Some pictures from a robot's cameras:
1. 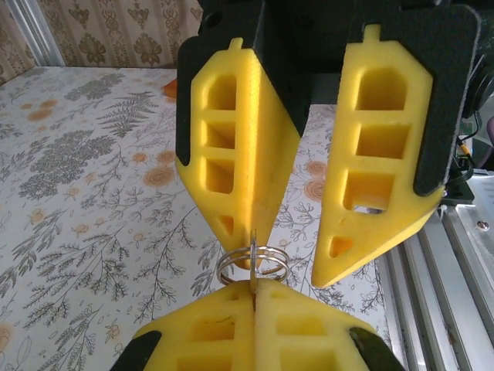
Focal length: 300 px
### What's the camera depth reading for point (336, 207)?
Approx. 0.075 meters.

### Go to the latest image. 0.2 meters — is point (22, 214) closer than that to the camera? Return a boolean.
False

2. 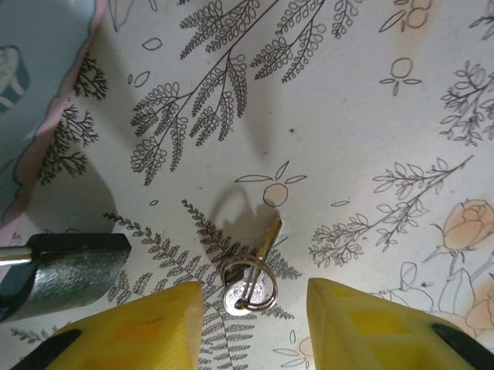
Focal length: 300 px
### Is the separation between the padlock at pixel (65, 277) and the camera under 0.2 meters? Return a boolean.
True

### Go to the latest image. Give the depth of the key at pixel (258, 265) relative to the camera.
Approx. 0.103 meters.

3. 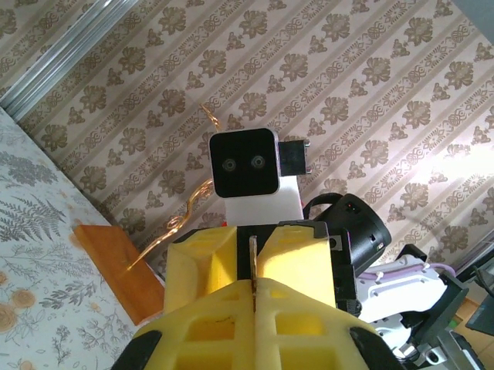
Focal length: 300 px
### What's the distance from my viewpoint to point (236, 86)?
Approx. 0.718 meters.

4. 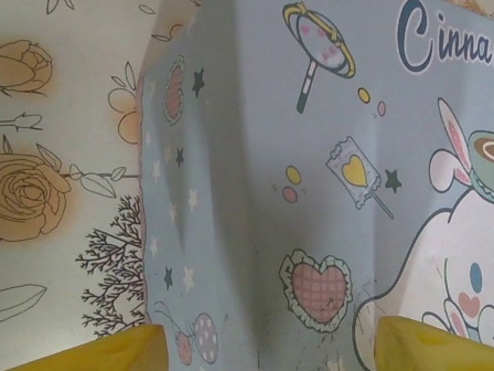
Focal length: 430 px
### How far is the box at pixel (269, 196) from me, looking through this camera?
Approx. 0.084 meters.

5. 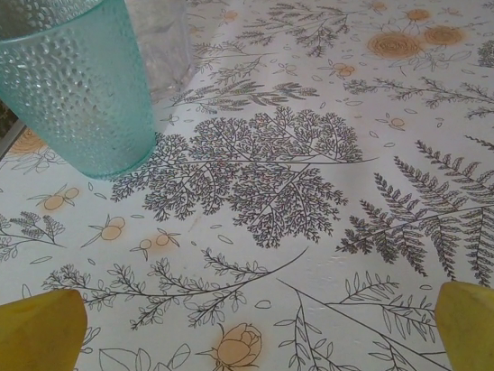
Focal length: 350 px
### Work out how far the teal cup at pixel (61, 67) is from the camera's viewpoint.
Approx. 0.147 meters.

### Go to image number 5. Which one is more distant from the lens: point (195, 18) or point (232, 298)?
Point (195, 18).

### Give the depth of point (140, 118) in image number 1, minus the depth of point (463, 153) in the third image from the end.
-0.210 meters.

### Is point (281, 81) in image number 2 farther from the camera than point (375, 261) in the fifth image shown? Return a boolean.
False

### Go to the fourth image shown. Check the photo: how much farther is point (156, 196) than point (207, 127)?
Approx. 0.034 meters.

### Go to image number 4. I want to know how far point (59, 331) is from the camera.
Approx. 0.128 meters.

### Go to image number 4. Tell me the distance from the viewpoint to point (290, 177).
Approx. 0.087 meters.

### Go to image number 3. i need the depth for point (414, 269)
Approx. 0.386 meters.

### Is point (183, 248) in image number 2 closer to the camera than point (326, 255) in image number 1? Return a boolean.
False

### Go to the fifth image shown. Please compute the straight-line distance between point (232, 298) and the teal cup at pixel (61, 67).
Approx. 0.125 meters.

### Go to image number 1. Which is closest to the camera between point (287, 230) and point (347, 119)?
Point (347, 119).

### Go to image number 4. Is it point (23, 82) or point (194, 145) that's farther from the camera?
Point (23, 82).

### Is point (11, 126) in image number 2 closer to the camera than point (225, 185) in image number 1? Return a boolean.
True

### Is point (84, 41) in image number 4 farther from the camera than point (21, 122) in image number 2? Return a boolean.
True

